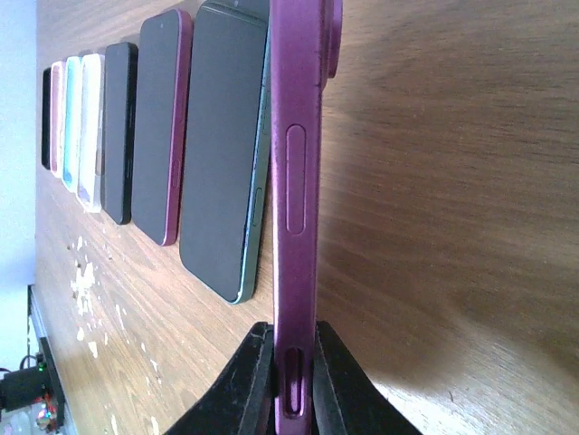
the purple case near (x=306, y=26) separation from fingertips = 7.5cm
